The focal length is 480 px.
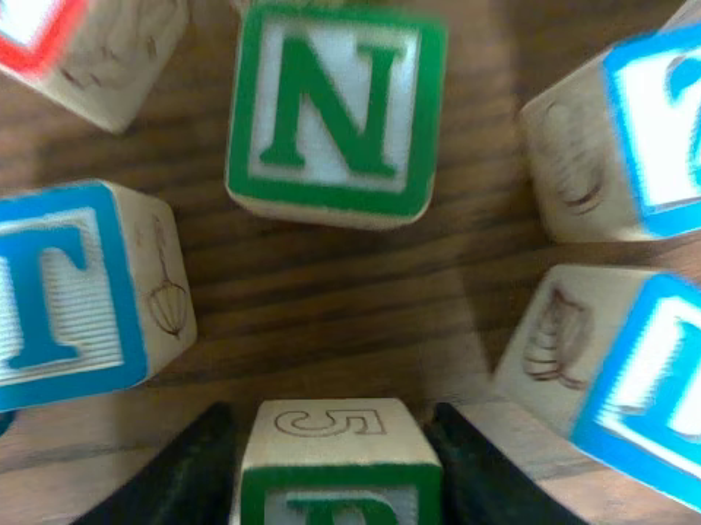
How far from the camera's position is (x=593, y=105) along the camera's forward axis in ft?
0.253

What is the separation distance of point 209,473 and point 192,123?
0.220 ft

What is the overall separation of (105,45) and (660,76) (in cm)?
8.6

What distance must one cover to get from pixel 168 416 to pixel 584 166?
0.305 ft

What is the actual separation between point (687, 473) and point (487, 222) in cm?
5.4

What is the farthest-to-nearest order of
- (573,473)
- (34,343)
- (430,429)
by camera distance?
(573,473), (430,429), (34,343)

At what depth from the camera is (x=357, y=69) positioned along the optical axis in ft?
0.223

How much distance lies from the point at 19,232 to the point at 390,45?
5.9 cm

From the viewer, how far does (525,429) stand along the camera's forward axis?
0.342 feet

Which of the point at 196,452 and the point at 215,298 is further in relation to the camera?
the point at 215,298

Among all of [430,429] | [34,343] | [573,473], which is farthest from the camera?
[573,473]

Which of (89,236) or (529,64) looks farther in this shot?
(529,64)

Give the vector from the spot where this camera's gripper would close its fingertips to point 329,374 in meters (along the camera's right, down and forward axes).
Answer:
(0.001, -0.010, 0.005)

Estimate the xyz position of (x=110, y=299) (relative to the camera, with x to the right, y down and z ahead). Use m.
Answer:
(-0.034, 0.005, 0.066)

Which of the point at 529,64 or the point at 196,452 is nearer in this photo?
the point at 196,452

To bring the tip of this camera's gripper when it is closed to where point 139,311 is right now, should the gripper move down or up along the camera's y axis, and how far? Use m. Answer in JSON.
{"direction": "up", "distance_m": 0.027}

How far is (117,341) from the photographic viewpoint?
0.066 meters

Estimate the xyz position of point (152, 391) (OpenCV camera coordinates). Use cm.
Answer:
(-4.1, 2.7, 9.6)

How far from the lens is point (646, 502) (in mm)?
107

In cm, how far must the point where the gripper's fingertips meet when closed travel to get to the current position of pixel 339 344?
1.7

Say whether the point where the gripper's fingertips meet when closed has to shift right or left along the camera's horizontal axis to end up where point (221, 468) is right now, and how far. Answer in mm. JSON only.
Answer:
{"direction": "left", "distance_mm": 17}

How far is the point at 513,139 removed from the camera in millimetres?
102

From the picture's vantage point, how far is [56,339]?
6.5cm

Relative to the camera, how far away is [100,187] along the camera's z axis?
0.065 metres

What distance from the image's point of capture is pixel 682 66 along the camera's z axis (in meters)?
0.073

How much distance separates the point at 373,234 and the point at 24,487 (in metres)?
0.090

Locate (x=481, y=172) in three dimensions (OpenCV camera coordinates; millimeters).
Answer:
(27, -19, 102)
